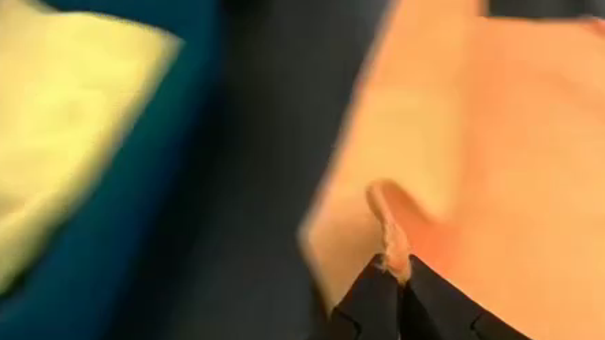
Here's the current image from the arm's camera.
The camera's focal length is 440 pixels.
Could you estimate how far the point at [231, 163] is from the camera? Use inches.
I'd say 11.7in.
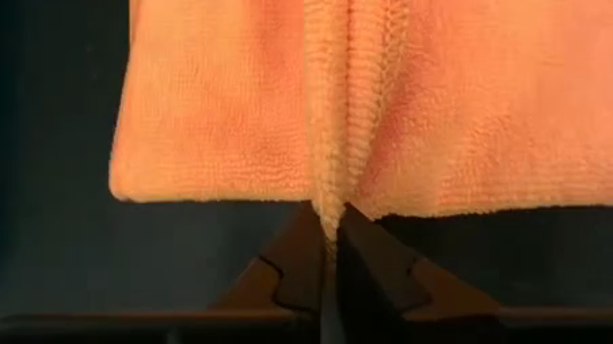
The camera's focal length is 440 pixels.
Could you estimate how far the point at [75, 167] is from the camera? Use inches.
I'd say 6.0in.
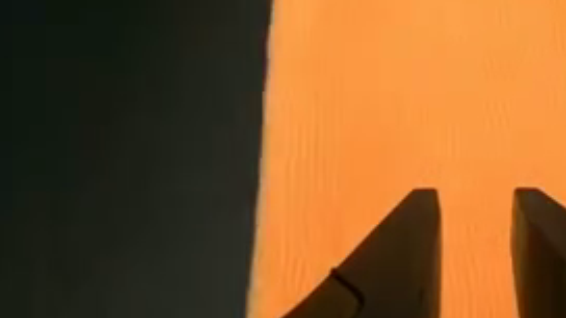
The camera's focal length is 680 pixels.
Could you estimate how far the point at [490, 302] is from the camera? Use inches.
I'd say 6.0in.
